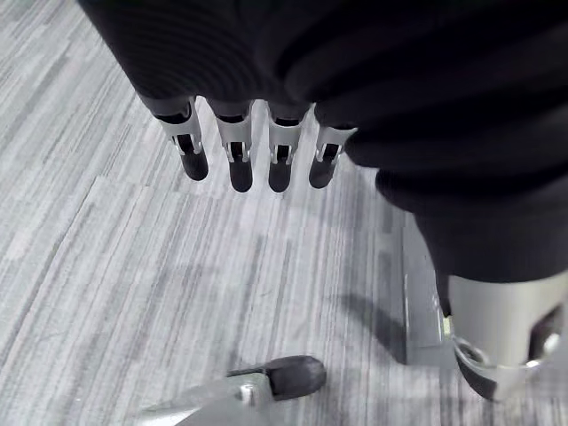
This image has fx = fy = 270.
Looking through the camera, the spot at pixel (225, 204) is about 26.2 in away.
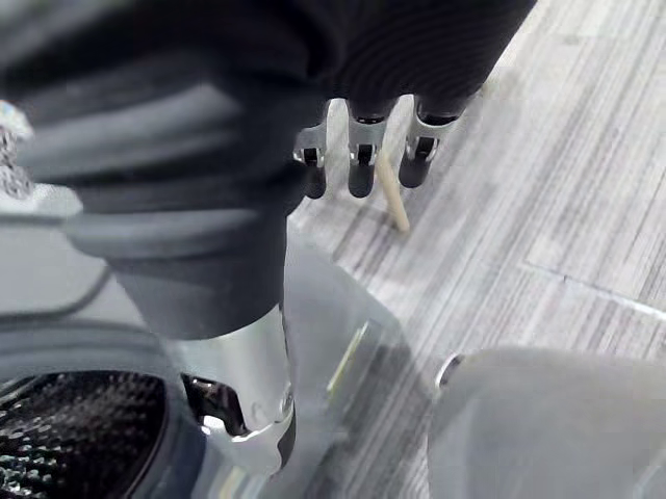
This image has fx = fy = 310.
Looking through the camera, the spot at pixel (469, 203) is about 23.9 in away.
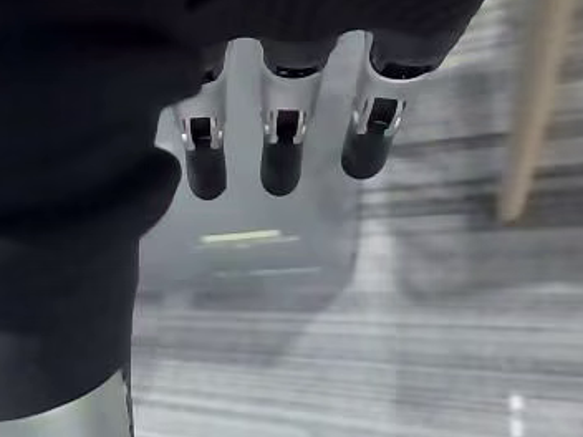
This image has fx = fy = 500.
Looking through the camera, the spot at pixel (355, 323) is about 25.4 in away.
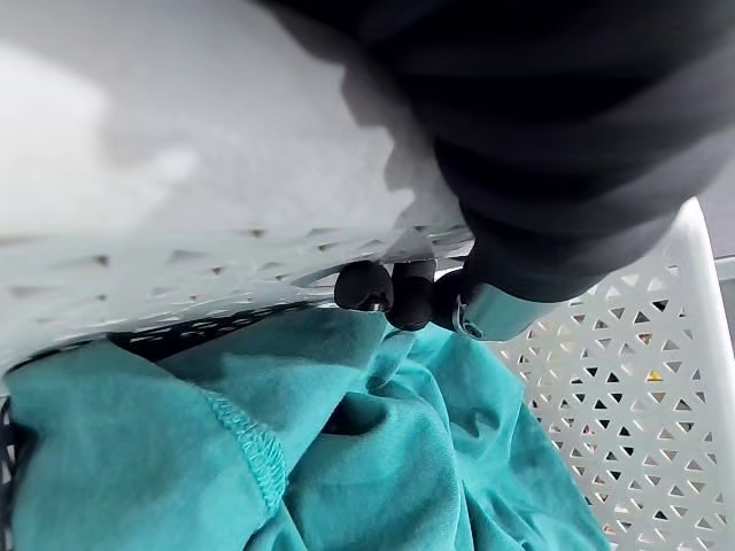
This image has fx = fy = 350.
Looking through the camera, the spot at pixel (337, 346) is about 4.4 in away.
